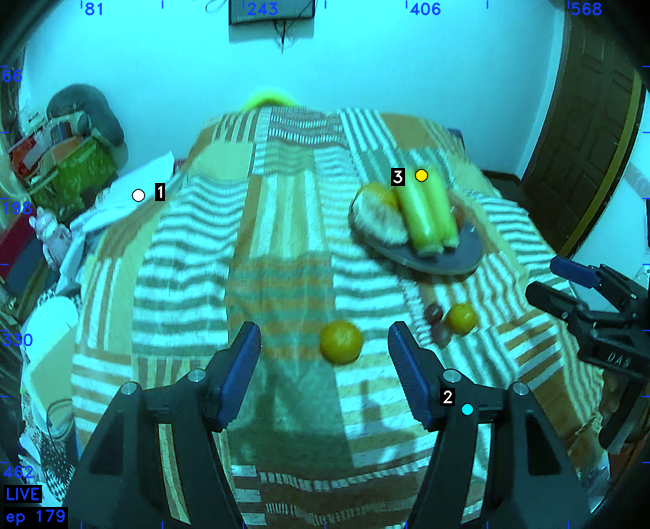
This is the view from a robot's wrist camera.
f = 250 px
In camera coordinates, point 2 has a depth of 2.1 inches.
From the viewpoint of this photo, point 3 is 11.6 inches away.
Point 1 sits 20.9 inches from the camera.
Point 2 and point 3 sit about 11.7 inches from each other.
